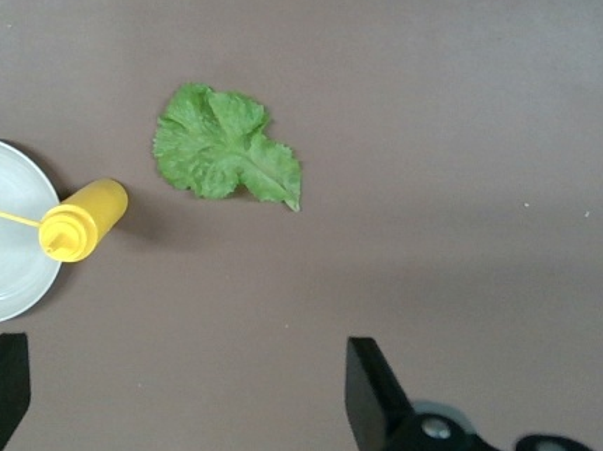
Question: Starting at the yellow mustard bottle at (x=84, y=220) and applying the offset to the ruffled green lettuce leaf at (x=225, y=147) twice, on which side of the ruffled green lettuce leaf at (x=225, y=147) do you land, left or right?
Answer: right

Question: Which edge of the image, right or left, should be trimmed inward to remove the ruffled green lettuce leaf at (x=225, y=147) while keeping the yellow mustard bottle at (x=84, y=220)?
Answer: right

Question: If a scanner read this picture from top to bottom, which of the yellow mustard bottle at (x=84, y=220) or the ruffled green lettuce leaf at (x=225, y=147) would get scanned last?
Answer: the yellow mustard bottle

